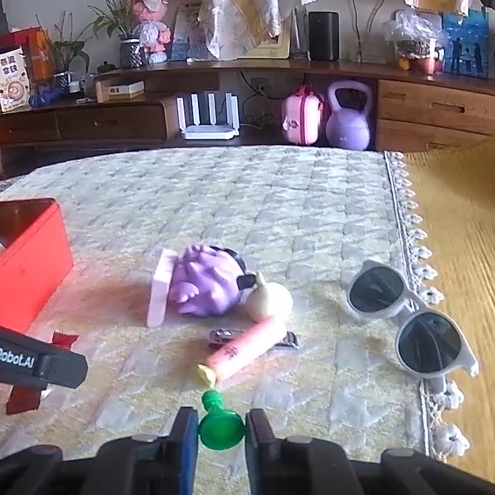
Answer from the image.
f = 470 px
Query: Is the purple knobbly toy seen at (207,279) less than 10 cm wide from edge to edge?
[A] No
[B] Yes
Result: [B]
Query: Which side of the image would the red tin box seen at (12,290) move toward on its way to the purple knobbly toy seen at (207,279), the left or the right?
[A] right
[B] left
Result: [A]
Query: Which way across the photo must the pink tube seen at (262,335) be dragged so that it reaches the red tin box seen at (12,290)? Pick right or left.
[A] left
[B] right
Result: [A]
